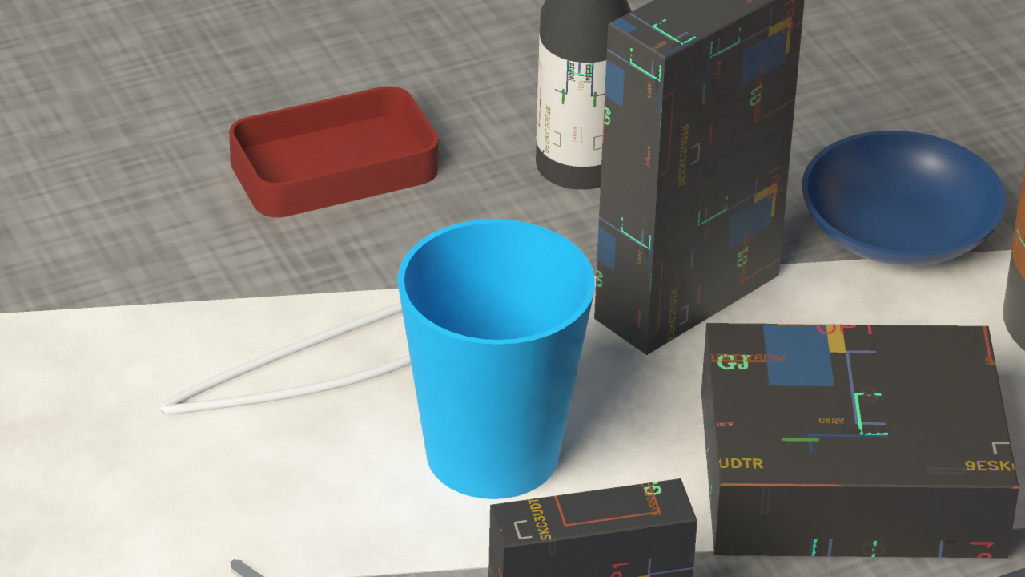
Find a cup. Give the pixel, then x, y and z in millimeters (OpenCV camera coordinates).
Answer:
(494, 385), at (-8, 43, 1455)

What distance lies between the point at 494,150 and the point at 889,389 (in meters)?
0.30

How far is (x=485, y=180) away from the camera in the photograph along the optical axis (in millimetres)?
1701

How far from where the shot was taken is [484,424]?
147.5 centimetres

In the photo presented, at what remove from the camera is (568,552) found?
1.39 meters

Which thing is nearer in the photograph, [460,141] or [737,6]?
[737,6]

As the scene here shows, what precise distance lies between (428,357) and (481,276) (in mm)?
70

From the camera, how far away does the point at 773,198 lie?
1.60 meters

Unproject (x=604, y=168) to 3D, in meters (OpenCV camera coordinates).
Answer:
(0.044, -0.057, 1.553)

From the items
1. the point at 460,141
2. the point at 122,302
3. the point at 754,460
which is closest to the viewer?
the point at 754,460

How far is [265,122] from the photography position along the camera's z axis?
170.9cm

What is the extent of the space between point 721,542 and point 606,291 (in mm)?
169

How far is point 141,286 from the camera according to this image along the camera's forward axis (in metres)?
1.63

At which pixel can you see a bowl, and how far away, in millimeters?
(903, 197), 1690 millimeters

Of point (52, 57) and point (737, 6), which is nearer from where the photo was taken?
point (737, 6)

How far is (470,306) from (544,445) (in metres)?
0.08

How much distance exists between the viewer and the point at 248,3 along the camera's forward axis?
1822mm

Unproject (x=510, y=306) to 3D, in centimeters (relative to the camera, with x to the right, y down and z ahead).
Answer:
(-0.1, 0.8, 152.5)

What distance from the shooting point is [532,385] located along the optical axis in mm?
1461
